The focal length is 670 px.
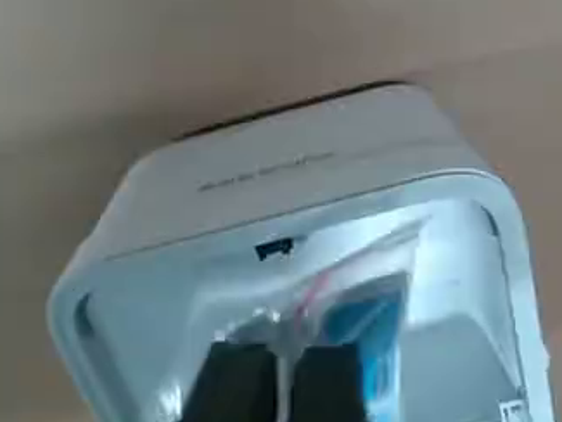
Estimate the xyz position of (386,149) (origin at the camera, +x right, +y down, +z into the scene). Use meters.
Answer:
(0.035, -0.021, 0.221)

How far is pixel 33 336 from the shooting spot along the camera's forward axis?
363 mm

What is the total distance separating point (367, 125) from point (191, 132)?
9.7 centimetres

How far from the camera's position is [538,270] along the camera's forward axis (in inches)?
13.50

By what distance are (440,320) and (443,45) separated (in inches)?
5.39

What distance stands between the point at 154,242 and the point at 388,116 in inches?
4.06

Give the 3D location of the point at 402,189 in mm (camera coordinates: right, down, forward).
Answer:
(35, -6, 192)

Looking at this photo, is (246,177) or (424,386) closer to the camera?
(246,177)

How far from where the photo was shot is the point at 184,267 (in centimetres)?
20.5

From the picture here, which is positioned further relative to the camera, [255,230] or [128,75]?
[128,75]

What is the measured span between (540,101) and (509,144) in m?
0.025

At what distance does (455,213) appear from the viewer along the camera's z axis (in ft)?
1.008

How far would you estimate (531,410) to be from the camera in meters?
0.230

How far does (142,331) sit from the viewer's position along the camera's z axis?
26.0 cm

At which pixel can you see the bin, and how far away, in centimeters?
[286, 191], 21.4 centimeters

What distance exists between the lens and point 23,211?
0.330m

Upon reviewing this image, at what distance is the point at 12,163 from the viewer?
1.046 feet

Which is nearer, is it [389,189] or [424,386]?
[389,189]

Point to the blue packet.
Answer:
(367, 327)
